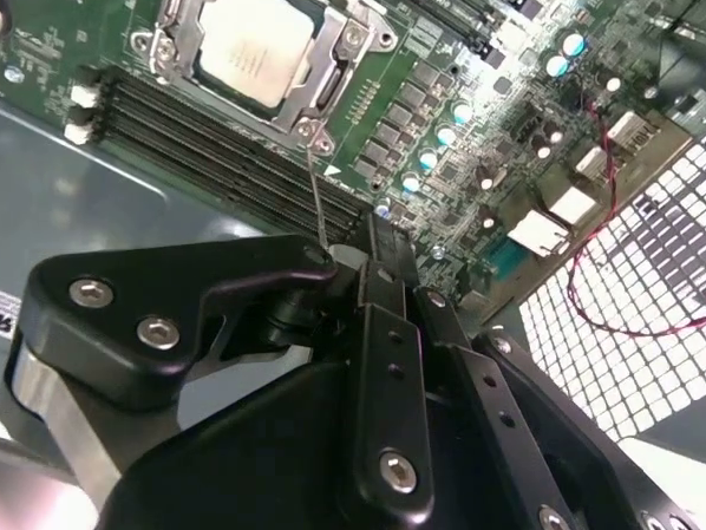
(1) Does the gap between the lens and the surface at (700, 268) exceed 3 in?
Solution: yes
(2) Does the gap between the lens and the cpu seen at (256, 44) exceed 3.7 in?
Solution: yes
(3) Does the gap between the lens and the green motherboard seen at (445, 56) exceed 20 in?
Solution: no
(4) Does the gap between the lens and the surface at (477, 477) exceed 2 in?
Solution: yes
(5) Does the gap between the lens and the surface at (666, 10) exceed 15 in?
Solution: no
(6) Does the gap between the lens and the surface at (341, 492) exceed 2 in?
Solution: yes
